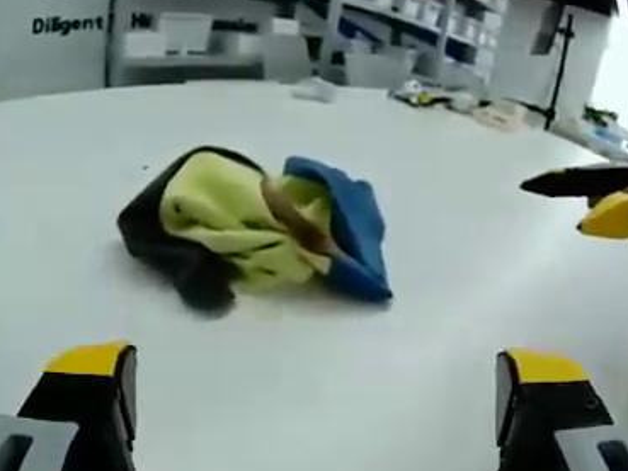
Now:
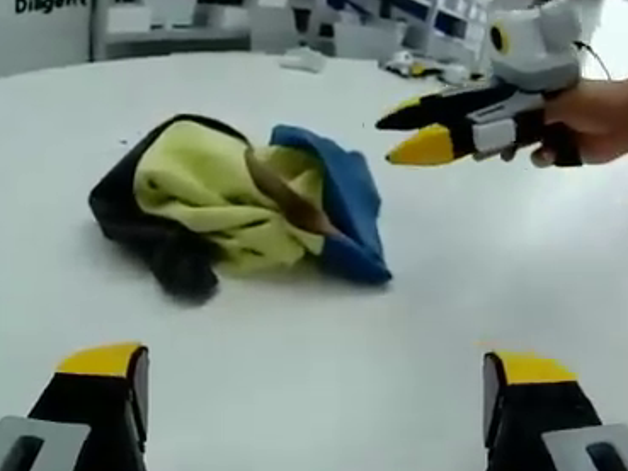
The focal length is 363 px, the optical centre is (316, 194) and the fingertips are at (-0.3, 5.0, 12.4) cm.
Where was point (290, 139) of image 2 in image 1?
[302, 170]
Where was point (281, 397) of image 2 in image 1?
[290, 399]
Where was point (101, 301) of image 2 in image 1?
[123, 314]
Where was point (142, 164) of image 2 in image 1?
[167, 191]
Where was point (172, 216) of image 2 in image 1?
[195, 238]
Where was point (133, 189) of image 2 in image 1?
[159, 213]
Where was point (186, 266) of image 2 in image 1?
[206, 283]
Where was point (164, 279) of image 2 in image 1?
[185, 295]
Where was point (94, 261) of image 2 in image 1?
[118, 277]
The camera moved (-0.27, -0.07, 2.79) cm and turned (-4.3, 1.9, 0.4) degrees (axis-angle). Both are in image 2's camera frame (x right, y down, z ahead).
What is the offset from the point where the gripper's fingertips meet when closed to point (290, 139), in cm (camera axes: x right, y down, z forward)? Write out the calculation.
Match in image 1: (302, 170)
Lens distortion: small
Without the rotation = (302, 170) rotated by (4.3, -1.9, -0.4) degrees = (289, 143)
Parallax in y = 143 − 139 = 4 px, too small to triangulate
Depth ≈ 31.8 cm
Right of the camera = (x − centre x) × depth ÷ focal length = (290 − 316) × 31.8 ÷ 363 = -2.3 cm
Down from the camera = (y − centre y) × depth ÷ focal length = (139 − 194) × 31.8 ÷ 363 = -4.8 cm
Offset = (right, down, depth) − fingertips = (-2.3, -4.8, 31.8) − (-0.3, 5.0, 12.4) = (-2.0, -9.8, 19.4) cm
Between the fingers? no
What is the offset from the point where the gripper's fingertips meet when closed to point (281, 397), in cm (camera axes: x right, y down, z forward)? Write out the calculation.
Match in image 1: (290, 399)
Lens distortion: too large to triangulate
Depth ≈ 18.1 cm
Right of the camera ≈ -2.0 cm
Down from the camera ≈ 11.4 cm
Offset = (right, down, depth) − fingertips = (-2.0, 11.4, 18.1) − (-0.3, 5.0, 12.4) = (-1.7, 6.4, 5.7) cm
Between the fingers? no
